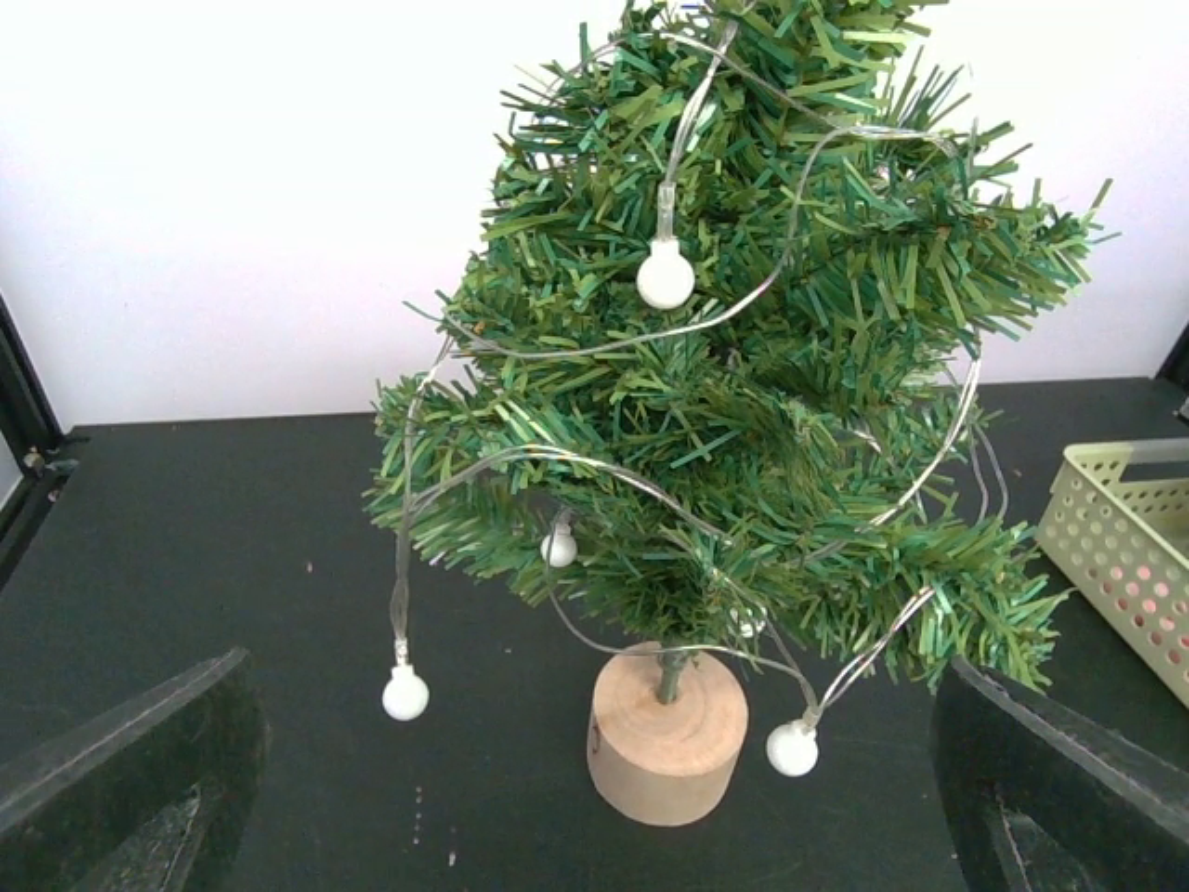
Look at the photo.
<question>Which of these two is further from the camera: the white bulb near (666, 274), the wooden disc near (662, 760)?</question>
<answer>The wooden disc.</answer>
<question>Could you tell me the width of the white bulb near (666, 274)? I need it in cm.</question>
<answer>1.5cm.</answer>
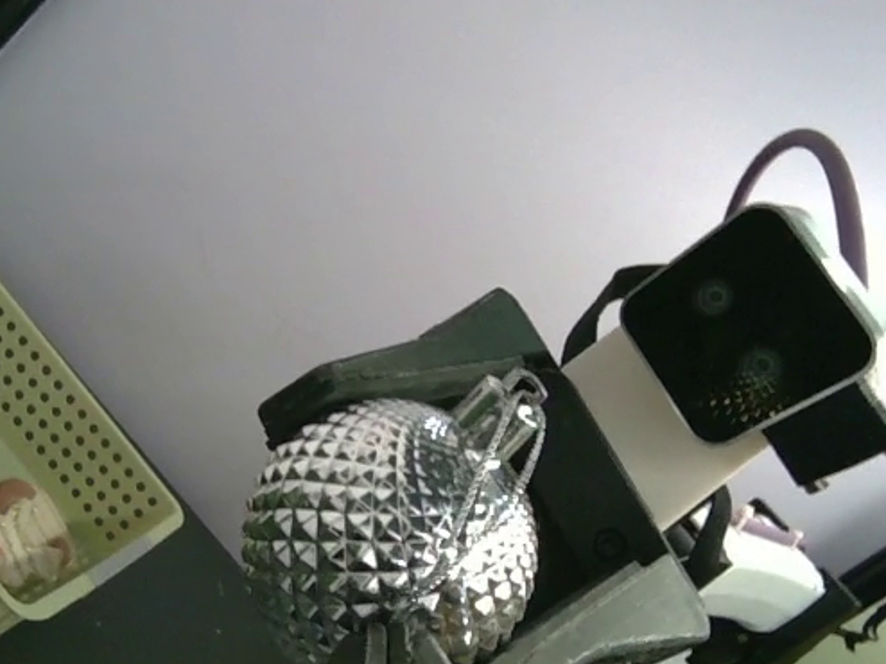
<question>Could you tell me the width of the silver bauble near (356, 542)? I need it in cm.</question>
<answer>4.3cm.</answer>
